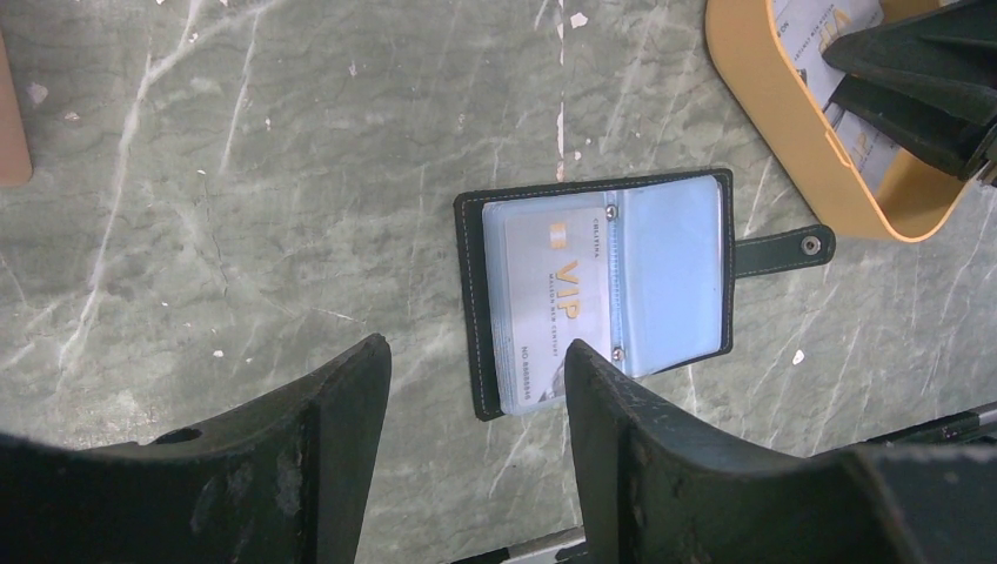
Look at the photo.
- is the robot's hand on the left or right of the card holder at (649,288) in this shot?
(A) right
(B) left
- B
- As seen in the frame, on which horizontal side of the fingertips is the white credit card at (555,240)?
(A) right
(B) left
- A
